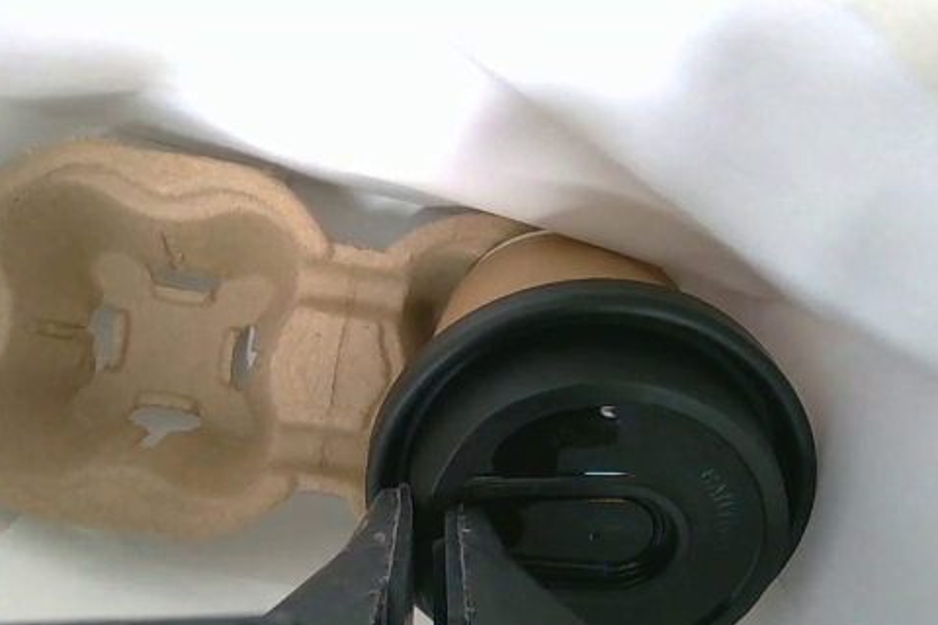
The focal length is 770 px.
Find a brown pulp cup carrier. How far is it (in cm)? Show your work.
Pixel: (249, 325)
Opposite edges: (182, 534), (256, 170)
Size in the image = √((256 − 182)² + (534 − 170)²) = 371 px
Actual size ≈ 11.4 cm
Depth = focal length × actual size / size in the image = 770 × 11.4 / 371 = 23.7 cm
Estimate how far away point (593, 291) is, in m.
0.135
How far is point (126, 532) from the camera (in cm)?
24.4
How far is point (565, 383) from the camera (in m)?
0.128
